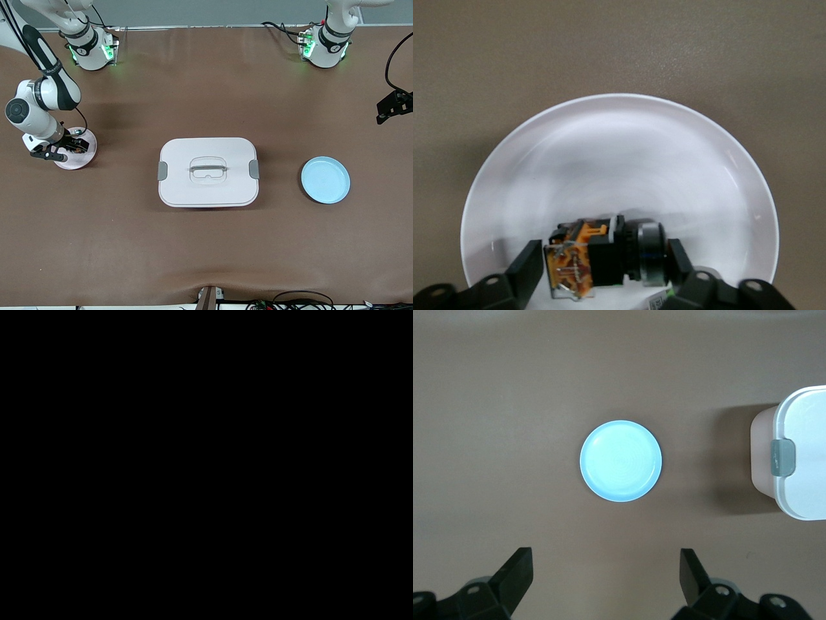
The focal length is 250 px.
Compute the distance from the fingertips to the orange switch at [600, 258]. Report lengths in centimeters. Roughly is fine.

3 cm.

